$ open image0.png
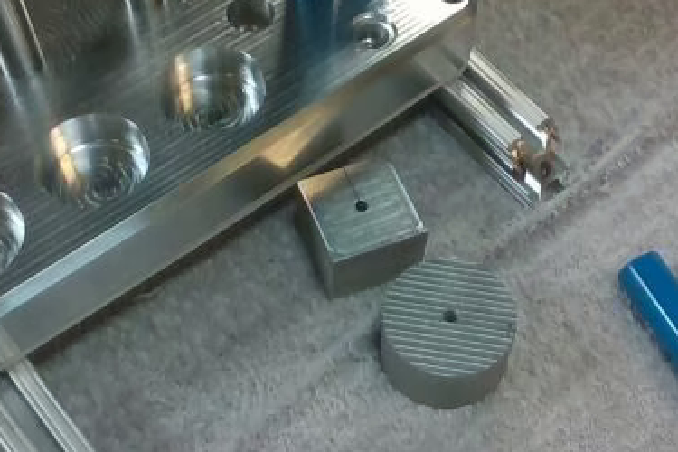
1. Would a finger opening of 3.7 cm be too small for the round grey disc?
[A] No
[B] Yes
[B]
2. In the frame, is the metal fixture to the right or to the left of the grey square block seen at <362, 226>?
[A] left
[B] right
[A]
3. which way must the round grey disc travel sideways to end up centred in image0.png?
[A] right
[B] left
[B]
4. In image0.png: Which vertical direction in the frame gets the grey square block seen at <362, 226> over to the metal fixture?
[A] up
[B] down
[A]
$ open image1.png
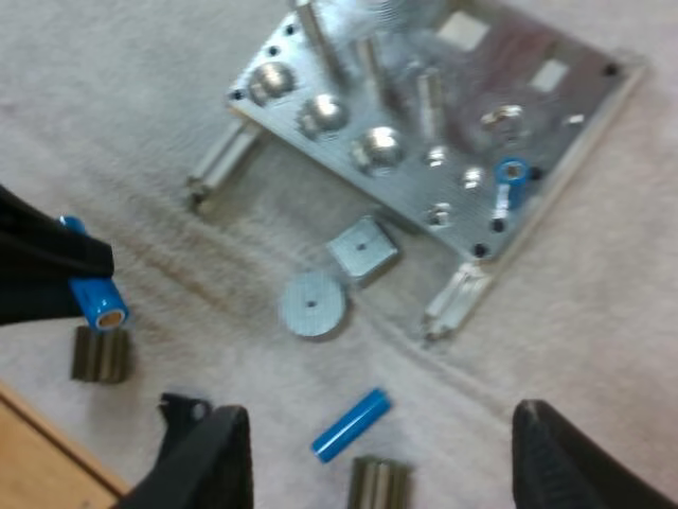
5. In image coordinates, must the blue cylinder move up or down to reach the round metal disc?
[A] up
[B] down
[A]
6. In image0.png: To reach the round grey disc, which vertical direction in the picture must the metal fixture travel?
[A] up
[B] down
[B]
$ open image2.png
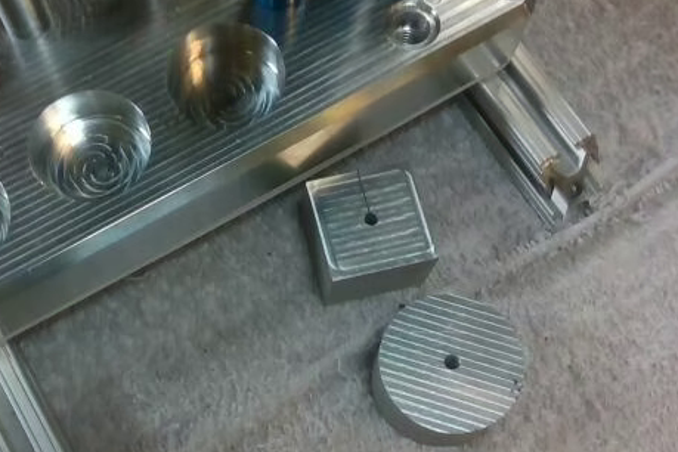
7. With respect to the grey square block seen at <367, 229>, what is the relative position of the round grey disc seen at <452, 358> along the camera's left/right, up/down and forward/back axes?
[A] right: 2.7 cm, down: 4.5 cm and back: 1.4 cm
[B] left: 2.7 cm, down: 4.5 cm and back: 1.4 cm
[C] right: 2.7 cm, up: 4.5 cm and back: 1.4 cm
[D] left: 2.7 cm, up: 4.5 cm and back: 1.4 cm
[A]
